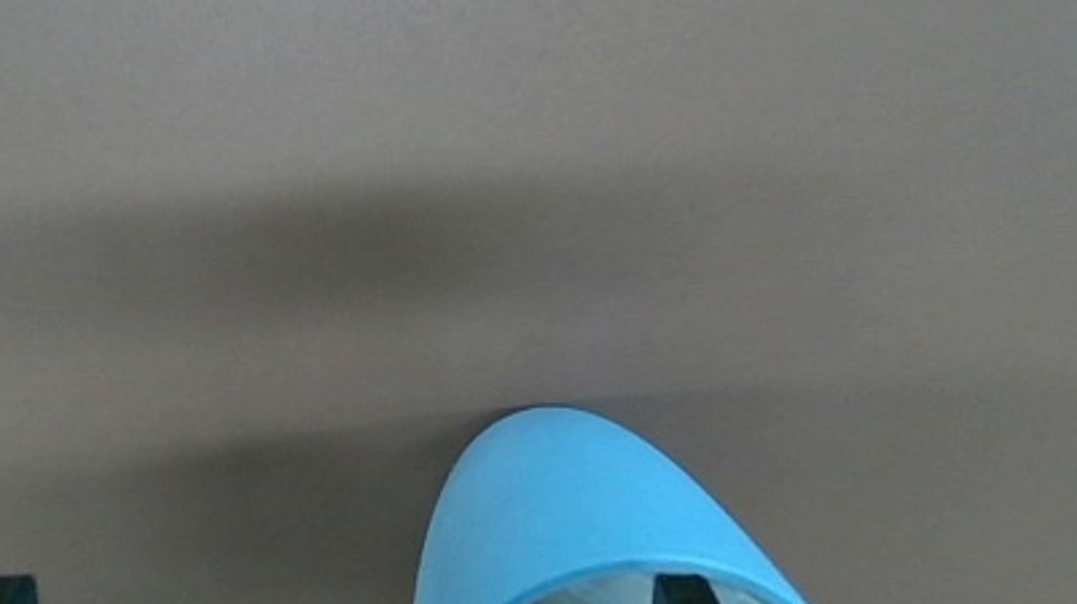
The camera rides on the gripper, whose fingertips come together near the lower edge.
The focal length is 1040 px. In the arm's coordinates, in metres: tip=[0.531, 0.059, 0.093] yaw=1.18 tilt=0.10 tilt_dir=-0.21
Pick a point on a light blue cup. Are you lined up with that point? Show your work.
Light blue cup: at (557, 500)
Spot straight below the gripper: (366, 378)
Error right in the image ≈ 0.038 m
Error up in the image ≈ -0.001 m
Image right, in the arm's axes = (cos(yaw), sin(yaw)) = (cos(1.18), sin(1.18)) = (0.381, 0.925)
Image up, in the arm's axes = (-sin(yaw), cos(yaw)) = (-0.925, 0.381)
Move = error right · image right + error up · image up = 0.038 · (0.381, 0.925) + (-0.001) · (-0.925, 0.381) = (0.015, 0.035) m
Goal = tip + move = (0.531, 0.059) + (0.015, 0.035) = (0.546, 0.094) m
Length of the move = √(0.015² + 0.035²) = 0.038 m
Lined up (within 0.02 m)? 0.038 ≥ 0.02, so no
